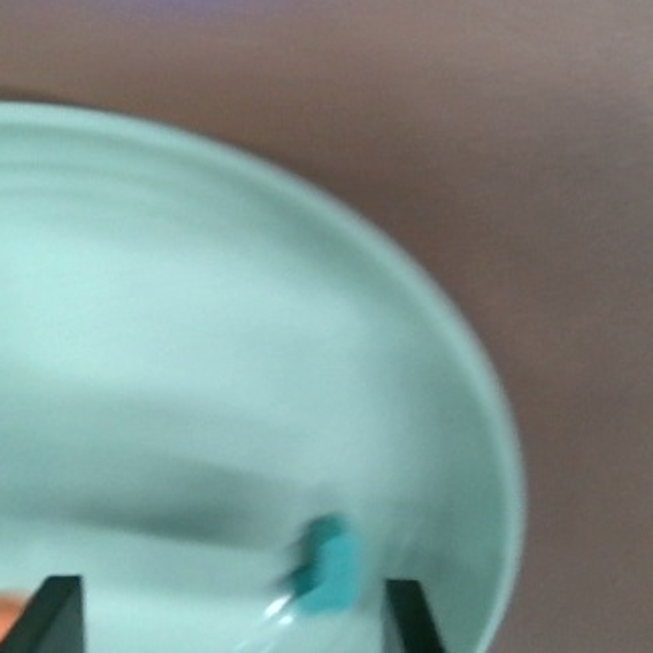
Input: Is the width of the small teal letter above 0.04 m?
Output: No.
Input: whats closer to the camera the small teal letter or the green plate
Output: green plate
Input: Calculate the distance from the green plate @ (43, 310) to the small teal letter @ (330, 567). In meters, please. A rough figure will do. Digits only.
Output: 0.09
